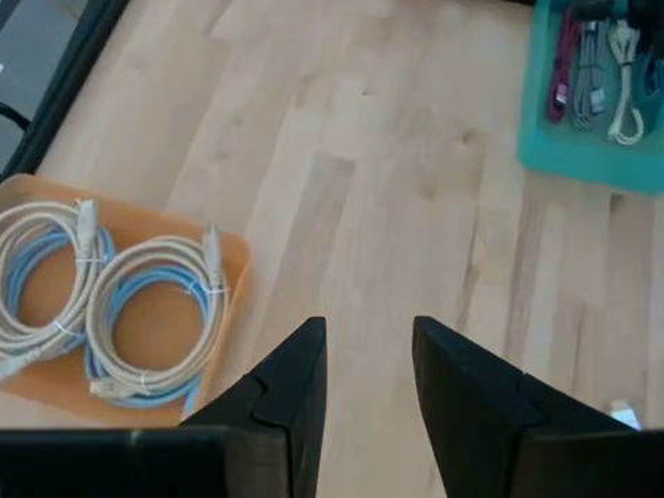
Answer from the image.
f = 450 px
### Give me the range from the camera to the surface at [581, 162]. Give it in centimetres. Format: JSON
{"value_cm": 47.8}

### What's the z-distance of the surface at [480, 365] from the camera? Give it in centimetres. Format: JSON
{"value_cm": 7.7}

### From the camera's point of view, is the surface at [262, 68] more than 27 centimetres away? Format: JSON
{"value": true}

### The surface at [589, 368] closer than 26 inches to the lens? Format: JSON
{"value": true}

